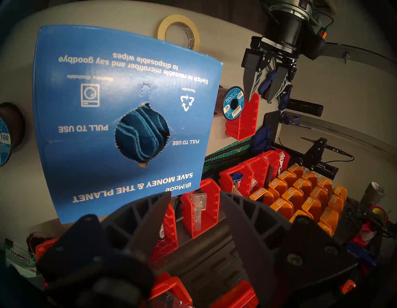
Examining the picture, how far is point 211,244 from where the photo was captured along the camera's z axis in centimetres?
45.3

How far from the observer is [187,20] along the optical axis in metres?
0.317

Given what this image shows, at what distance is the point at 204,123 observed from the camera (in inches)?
7.51

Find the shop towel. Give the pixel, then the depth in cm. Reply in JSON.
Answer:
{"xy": [142, 137], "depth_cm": 16.1}

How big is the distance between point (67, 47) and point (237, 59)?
51.8 cm

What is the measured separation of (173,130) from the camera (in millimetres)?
168

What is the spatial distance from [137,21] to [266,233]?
1.375 feet

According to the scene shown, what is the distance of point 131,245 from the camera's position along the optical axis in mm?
63

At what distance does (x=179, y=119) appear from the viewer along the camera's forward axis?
0.546 ft

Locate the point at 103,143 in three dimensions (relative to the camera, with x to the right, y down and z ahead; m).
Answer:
(-0.083, -0.008, 0.129)

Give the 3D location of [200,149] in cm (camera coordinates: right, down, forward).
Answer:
(0.6, -0.3, 20.3)

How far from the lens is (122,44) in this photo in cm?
10.8

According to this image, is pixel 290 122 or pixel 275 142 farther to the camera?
pixel 275 142

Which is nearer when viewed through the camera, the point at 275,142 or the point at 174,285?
the point at 174,285

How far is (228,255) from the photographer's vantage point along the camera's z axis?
0.416 meters

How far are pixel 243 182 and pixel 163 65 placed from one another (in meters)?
0.490

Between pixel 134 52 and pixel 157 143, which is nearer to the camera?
pixel 134 52

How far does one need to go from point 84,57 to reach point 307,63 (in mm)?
2549
